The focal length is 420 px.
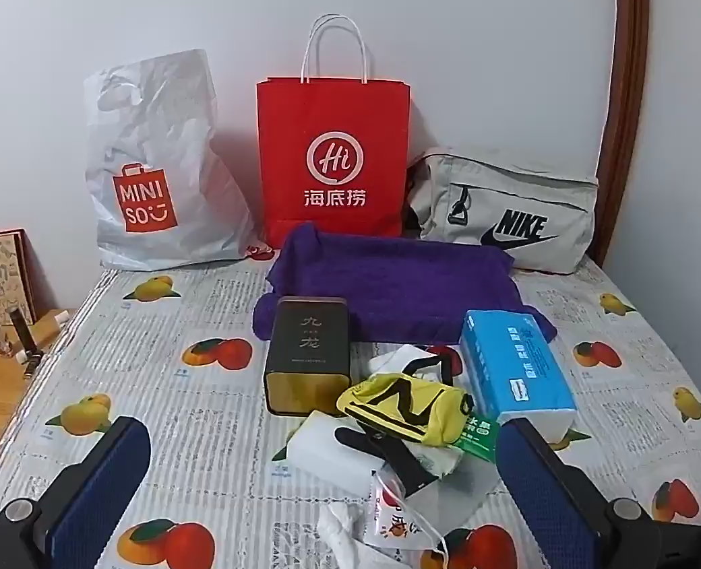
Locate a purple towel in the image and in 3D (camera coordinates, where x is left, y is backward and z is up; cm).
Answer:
(399, 283), at (-7.2, -61.0, 0.1)

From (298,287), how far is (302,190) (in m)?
0.161

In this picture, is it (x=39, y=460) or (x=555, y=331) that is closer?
(x=39, y=460)

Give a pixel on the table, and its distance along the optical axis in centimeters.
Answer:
(210, 442), 35.8 centimeters

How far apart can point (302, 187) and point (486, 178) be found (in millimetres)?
298

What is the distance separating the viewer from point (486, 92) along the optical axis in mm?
696

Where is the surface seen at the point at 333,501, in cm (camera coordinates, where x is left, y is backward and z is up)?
(1.2, -31.5, -18.3)

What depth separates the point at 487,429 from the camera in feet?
1.101

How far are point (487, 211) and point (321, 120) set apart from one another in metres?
0.299

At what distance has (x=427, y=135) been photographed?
0.730 metres

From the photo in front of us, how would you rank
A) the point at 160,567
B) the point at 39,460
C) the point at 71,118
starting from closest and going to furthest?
1. the point at 160,567
2. the point at 39,460
3. the point at 71,118

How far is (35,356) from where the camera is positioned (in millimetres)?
634

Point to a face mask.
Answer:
(399, 516)

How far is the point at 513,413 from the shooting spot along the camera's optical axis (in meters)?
0.343

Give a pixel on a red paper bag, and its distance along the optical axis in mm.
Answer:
(331, 159), 611 mm

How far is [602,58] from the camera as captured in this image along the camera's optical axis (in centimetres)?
66.5

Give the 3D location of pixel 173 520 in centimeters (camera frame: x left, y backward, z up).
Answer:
(14.5, -28.1, -19.7)

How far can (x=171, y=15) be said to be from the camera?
550mm

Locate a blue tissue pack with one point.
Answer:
(517, 371)

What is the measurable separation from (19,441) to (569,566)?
1.559 ft

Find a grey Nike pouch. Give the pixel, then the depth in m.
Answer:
(507, 216), 0.641 m

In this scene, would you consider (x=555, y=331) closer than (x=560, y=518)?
No

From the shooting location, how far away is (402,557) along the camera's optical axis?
27.3 centimetres
